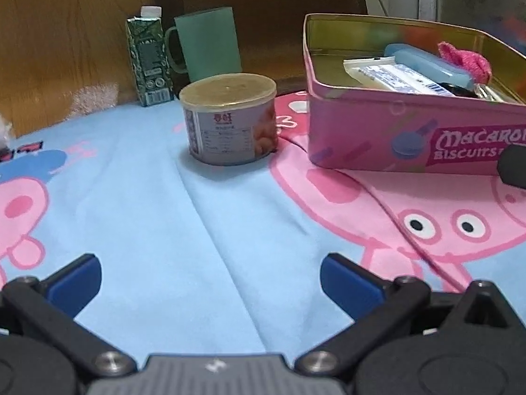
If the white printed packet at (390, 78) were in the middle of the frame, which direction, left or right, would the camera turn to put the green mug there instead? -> left
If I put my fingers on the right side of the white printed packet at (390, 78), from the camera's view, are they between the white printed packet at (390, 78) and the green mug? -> no
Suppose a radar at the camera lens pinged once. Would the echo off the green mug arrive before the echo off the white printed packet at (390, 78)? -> no
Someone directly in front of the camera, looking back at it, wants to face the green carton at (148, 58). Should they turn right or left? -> right
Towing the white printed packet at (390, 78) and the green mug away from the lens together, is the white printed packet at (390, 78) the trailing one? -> yes
